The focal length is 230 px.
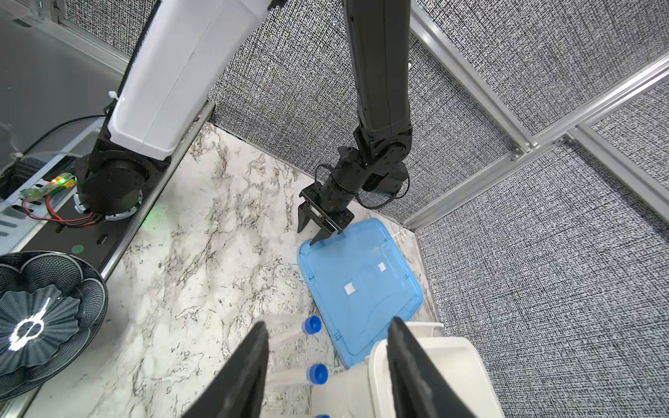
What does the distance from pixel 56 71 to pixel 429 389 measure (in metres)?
0.622

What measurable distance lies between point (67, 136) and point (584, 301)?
94.8 centimetres

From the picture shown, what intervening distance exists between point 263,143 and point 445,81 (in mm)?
469

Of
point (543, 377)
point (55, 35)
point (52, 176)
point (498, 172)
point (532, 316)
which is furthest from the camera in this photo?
point (498, 172)

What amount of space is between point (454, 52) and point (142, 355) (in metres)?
0.669

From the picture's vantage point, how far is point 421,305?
0.617 meters

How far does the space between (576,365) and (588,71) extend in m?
0.565

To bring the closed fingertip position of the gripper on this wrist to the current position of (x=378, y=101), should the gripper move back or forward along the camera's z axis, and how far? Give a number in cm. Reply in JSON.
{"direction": "forward", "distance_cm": 17.7}

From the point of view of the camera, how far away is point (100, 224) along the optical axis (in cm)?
30.8

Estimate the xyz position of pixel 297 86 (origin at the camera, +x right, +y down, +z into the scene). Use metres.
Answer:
(-0.064, -0.245, 0.539)

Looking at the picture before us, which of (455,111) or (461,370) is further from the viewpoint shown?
(455,111)

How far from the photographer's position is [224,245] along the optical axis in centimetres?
39.9

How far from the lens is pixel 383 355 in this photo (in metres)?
0.259

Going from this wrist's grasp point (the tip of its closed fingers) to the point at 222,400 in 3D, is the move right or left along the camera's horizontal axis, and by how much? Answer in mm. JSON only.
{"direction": "left", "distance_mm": 25}

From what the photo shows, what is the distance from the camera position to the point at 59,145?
13.13 inches

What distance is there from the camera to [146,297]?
303mm

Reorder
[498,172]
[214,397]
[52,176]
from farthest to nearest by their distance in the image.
1. [498,172]
2. [52,176]
3. [214,397]

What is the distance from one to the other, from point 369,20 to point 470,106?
48.3 cm

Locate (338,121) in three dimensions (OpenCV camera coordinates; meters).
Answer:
(0.034, -0.189, 0.599)

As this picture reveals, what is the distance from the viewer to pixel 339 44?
479 mm

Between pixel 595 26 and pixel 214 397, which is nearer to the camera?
pixel 214 397

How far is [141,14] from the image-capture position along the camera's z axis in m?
0.446

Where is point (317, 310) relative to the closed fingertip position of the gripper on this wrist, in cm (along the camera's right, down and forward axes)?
(-1.2, 14.2, 34.4)

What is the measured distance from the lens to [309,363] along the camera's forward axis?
37.9cm

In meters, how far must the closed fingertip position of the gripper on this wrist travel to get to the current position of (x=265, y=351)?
0.022

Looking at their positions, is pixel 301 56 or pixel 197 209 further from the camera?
pixel 301 56

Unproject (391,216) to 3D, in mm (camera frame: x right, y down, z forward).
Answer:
(245, 58, 869)
